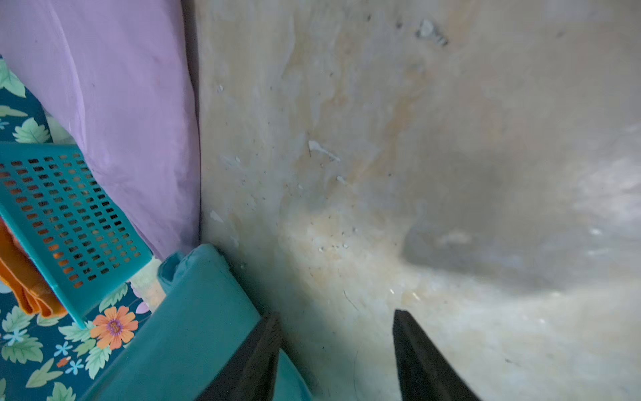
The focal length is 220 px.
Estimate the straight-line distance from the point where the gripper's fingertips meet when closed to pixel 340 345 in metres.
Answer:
0.09

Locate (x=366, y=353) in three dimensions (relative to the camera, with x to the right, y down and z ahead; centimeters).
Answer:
(3.0, 10.1, 15.6)

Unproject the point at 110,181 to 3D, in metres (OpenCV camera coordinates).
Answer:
(-0.224, -0.016, 0.235)

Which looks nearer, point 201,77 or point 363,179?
point 363,179

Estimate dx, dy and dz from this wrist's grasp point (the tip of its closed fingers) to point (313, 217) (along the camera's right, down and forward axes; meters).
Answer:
(-0.011, -0.040, 0.041)

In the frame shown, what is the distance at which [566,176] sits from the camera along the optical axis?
0.07 metres

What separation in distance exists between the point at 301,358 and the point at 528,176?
220mm

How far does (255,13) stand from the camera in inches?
4.29

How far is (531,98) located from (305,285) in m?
0.15

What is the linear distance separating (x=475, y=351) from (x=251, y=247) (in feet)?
0.52

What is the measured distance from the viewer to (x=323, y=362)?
0.19 m

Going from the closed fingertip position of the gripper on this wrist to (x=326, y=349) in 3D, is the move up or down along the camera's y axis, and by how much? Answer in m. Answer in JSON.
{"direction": "down", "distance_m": 0.063}

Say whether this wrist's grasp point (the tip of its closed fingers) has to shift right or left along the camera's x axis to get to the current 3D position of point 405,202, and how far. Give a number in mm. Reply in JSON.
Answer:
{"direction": "right", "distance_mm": 32}

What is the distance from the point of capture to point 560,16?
2.37 inches

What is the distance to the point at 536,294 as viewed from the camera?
8.7 centimetres

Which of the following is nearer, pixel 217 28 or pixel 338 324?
pixel 217 28

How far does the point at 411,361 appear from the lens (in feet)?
0.24

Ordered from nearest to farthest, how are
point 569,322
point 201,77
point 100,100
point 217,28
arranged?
point 569,322 → point 217,28 → point 201,77 → point 100,100

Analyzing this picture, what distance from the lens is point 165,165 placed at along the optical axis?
176 mm

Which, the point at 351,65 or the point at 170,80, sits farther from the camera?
the point at 170,80

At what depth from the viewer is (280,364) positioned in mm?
176

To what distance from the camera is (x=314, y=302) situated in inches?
6.59

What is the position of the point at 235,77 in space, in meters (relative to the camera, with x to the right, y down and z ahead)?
(-0.051, -0.065, 0.130)

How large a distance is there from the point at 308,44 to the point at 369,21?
0.03 meters

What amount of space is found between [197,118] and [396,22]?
0.476ft

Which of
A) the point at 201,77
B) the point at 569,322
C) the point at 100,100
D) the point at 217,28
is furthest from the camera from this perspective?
the point at 100,100

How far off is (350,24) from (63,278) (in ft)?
1.42
